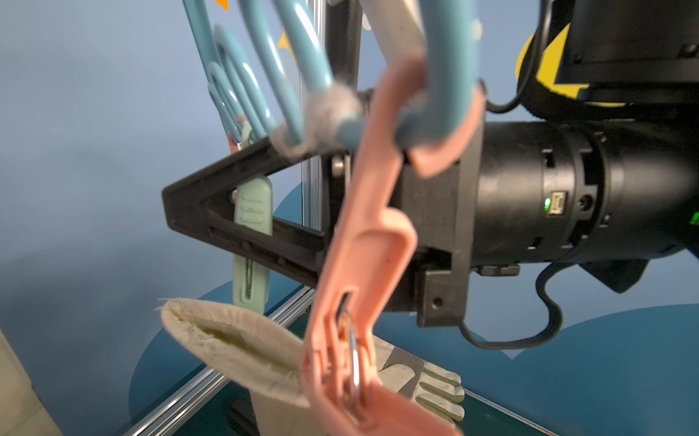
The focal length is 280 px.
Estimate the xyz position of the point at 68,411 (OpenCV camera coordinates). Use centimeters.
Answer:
(-33.1, 21.3, 31.8)

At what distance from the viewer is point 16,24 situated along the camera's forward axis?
0.239 metres

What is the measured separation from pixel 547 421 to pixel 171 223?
2.361 ft

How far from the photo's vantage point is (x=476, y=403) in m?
0.522

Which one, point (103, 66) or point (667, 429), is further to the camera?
point (667, 429)

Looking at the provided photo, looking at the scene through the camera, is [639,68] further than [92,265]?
No

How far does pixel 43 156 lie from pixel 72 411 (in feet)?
0.910

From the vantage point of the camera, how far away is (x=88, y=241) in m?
0.306

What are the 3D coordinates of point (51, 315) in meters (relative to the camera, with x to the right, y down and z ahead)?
(-0.308, 0.095, 0.289)

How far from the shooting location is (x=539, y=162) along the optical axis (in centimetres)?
10.0

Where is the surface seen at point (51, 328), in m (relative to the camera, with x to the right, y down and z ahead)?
(-0.312, 0.108, 0.291)

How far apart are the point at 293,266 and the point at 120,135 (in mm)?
322

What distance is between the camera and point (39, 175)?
26.4 centimetres

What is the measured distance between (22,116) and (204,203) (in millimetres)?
269

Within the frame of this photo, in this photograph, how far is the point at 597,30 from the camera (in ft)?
0.343

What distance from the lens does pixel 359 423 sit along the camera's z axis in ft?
0.199

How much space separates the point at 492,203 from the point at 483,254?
0.77 inches

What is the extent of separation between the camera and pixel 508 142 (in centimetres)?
10.1

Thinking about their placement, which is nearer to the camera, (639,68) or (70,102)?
(639,68)

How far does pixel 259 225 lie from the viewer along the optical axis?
0.350 ft

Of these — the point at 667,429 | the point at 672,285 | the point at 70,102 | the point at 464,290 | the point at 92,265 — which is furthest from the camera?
the point at 667,429

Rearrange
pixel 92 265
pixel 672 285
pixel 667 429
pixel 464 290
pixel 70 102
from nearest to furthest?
1. pixel 464 290
2. pixel 70 102
3. pixel 92 265
4. pixel 672 285
5. pixel 667 429

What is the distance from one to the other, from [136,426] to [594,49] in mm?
566
